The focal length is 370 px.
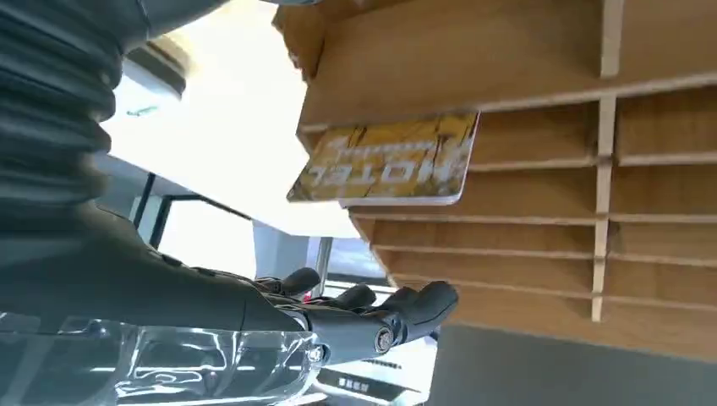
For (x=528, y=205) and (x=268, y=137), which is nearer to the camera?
(x=528, y=205)

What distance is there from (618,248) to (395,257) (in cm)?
10.1

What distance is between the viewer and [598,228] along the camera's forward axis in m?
0.13

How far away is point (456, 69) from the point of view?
4.40 inches

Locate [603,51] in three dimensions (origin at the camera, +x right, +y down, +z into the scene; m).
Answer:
(0.058, -0.037, 0.086)

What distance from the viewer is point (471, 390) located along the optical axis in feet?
0.89

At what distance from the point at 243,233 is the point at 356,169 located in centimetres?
398.0

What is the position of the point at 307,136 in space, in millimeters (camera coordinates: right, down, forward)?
(-20, -27, 141)

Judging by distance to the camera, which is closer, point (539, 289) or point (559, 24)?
point (559, 24)

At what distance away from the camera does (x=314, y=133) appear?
140 millimetres

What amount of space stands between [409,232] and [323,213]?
39.8cm

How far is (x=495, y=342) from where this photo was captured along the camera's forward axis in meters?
0.28

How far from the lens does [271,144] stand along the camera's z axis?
348mm

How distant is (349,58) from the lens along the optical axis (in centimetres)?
13.6

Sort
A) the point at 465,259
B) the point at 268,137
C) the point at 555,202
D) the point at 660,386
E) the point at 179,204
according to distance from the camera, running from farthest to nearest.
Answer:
the point at 179,204 → the point at 268,137 → the point at 660,386 → the point at 465,259 → the point at 555,202

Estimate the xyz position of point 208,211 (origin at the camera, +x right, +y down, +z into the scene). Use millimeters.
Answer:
(-1498, 59, 3609)

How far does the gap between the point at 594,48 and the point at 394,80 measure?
0.06m

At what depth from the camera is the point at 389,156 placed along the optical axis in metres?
0.11

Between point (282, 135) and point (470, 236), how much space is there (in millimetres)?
216

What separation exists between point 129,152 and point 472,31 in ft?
1.44

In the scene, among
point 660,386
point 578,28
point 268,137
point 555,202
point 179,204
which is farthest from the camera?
point 179,204

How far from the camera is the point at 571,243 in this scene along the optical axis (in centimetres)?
14.4

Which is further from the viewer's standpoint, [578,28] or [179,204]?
[179,204]
